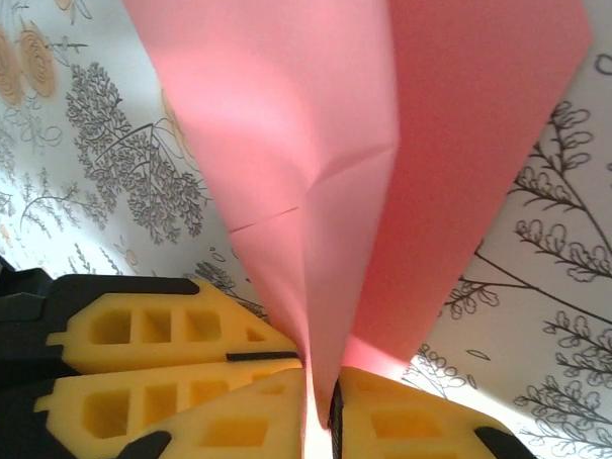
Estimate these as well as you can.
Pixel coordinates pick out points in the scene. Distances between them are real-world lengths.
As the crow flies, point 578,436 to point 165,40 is five inches.
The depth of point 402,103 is three inches.
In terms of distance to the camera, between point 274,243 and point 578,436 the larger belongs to point 274,243.
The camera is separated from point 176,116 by five inches.
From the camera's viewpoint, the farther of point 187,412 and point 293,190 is point 293,190.
